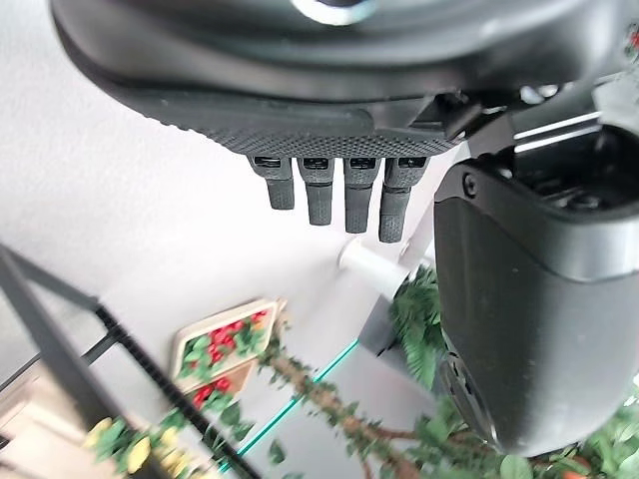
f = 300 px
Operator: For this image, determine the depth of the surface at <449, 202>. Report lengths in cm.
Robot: 8
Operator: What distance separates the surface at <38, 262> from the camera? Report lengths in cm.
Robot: 62
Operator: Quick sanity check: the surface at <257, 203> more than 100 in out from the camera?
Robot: No.
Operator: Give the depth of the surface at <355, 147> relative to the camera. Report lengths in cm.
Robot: 8
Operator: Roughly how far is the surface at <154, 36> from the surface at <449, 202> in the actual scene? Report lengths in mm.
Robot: 69
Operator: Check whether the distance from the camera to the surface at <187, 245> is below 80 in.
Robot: Yes.
